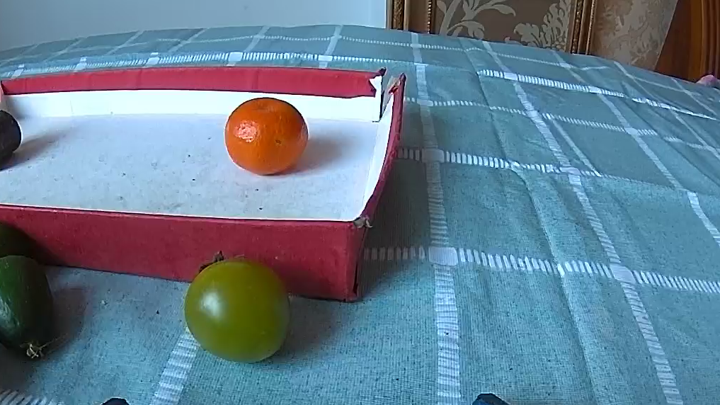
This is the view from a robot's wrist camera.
Question: Say someone nudges the green checked cloth at (592, 242) straight away from the middle of the picture. Would it slide right or left?
Answer: Right.

Question: If a grasp were aimed at the exact centre of this view, on which side of the green tomato at (235, 302) would the gripper close, right or left?
Answer: Right.

Question: Is the green tomato at (235, 302) less or more of a hazard to an arm working on the right side of the view than to one on the left?
Answer: Less.

